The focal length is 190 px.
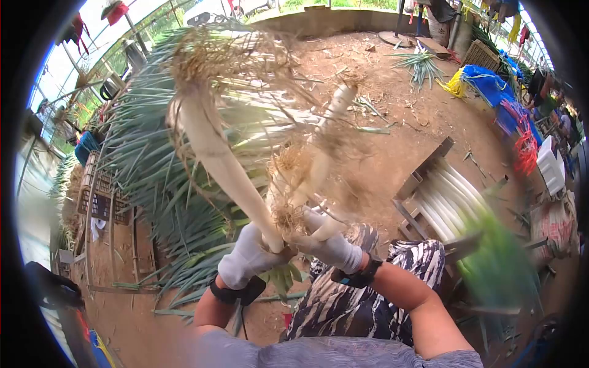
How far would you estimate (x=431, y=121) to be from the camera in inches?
38.31

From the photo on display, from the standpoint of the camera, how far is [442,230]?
21.59 inches

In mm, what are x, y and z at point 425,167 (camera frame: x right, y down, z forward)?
(468, -88, 611)

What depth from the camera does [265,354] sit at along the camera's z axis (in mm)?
192

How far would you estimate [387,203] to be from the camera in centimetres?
82.2

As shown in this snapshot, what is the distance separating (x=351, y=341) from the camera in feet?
0.78

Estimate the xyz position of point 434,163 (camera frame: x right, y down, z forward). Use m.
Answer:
(0.507, -0.102, 0.597)

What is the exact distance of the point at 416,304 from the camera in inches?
9.36

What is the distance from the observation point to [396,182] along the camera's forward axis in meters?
0.86

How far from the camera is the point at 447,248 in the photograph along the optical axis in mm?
522

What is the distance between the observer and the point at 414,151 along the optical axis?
2.952 feet

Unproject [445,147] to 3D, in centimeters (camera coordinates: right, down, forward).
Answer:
(52.6, -15.6, 54.2)

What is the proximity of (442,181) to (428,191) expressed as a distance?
0.233ft
